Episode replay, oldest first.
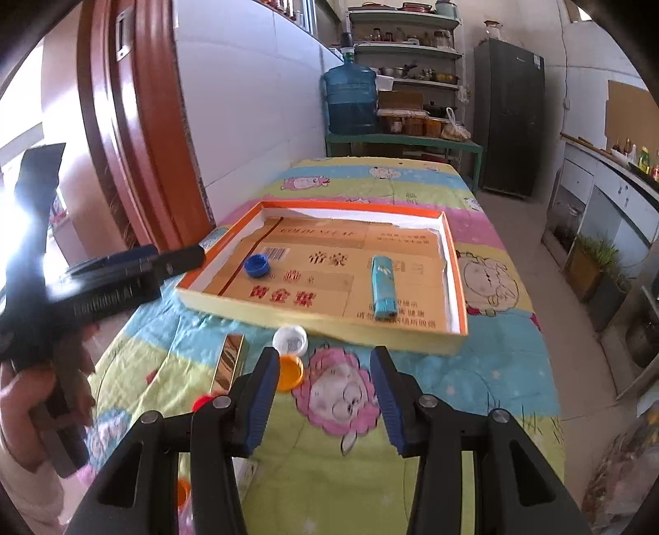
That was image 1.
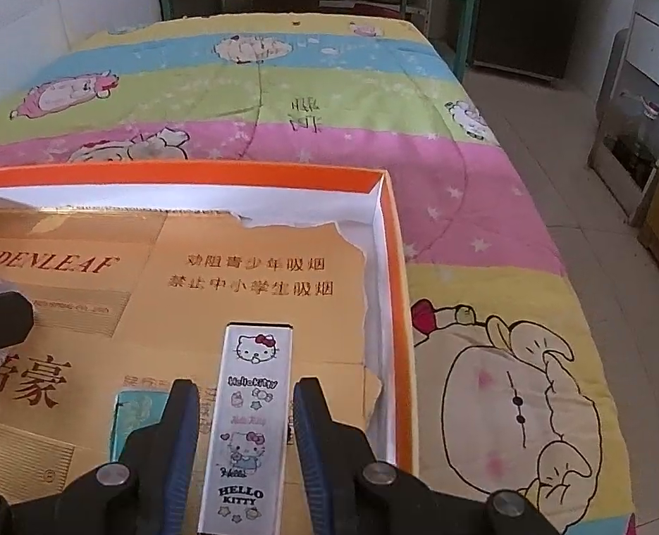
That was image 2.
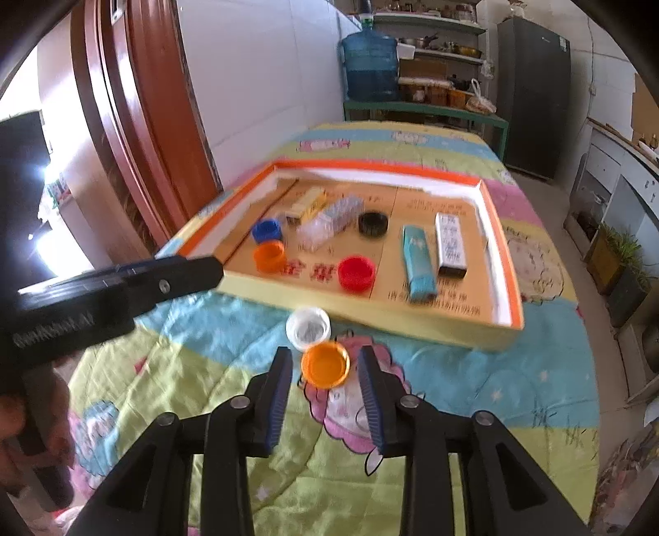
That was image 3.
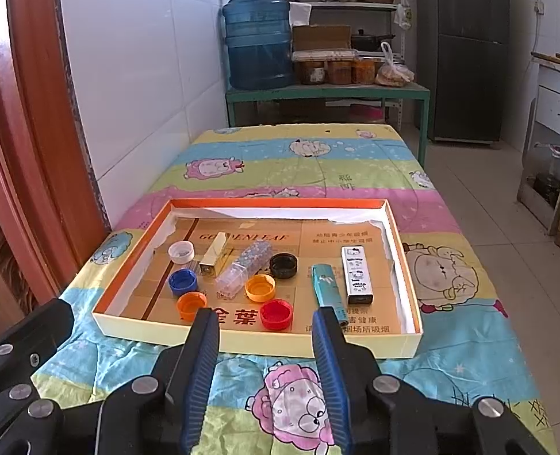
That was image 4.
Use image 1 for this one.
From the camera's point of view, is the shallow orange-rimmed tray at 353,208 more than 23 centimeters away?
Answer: Yep.
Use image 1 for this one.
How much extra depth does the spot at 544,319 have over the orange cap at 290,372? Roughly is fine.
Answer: 60 centimeters.
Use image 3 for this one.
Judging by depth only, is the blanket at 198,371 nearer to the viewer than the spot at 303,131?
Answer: Yep.
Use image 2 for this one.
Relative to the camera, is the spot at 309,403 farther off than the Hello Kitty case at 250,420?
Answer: Nope.
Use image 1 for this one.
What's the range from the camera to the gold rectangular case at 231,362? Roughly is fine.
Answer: 20 centimeters.
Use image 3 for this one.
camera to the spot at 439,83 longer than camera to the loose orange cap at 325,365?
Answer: Yep.
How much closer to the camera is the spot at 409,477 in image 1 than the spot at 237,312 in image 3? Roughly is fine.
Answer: 7 centimeters.
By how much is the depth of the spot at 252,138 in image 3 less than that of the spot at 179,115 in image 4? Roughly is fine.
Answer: 37 centimeters.
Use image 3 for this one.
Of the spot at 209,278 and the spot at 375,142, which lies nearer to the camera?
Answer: The spot at 209,278.
